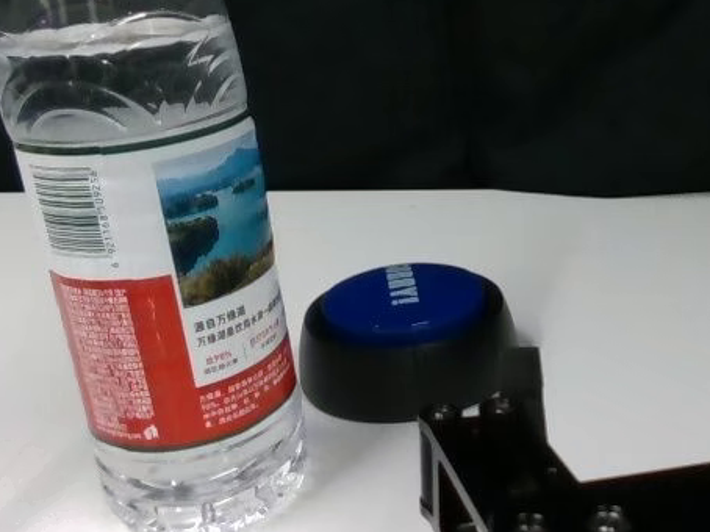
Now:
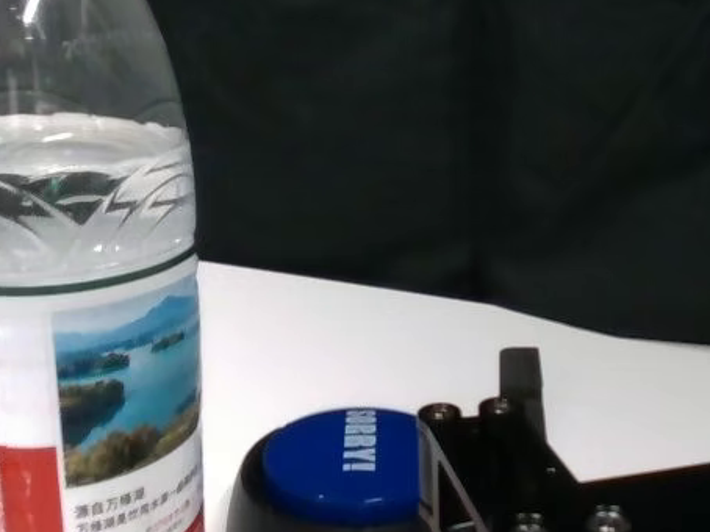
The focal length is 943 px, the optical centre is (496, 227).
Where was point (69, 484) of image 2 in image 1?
[186, 304]
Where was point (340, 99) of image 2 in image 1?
[324, 17]
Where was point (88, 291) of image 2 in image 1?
[177, 144]
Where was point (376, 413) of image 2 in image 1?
[410, 265]
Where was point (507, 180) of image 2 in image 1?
[489, 70]
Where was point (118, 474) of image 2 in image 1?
[222, 295]
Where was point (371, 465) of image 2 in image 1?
[415, 298]
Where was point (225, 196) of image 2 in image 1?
hidden
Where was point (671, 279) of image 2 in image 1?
[651, 136]
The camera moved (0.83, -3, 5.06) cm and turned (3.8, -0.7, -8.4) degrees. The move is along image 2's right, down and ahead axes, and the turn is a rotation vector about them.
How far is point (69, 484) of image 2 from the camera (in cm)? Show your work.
In image 1: (186, 304)
Lens distortion: small
Corrected for the turn = (186, 304) rotated by (-3.8, 0.7, 8.4) degrees = (184, 321)
Disparity in y = 321 − 484 = -163 px
Pixels from centre = 321 − 227 = 94 px
Depth = (focal length × move down − pixels from centre × move ahead) / disparity = (943 × (-3) − 94 × 5.06) / (-163) = (-2829 − 475.64) / (-163) = -3304.64 / (-163) = 20.3 cm
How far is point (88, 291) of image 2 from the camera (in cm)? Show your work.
In image 1: (177, 144)
Lens distortion: small
Corrected for the turn = (177, 144) rotated by (-3.8, 0.7, 8.4) degrees = (202, 162)
Disparity in y = 162 − 291 = -129 px
Pixels from centre = 162 − 227 = -65 px
Depth = (focal length × move down − pixels from centre × move ahead) / disparity = (943 × (-3) − (-65) × 5.06) / (-129) = (-2829 − (-328.9)) / (-129) = -2500.1 / (-129) = 19.4 cm
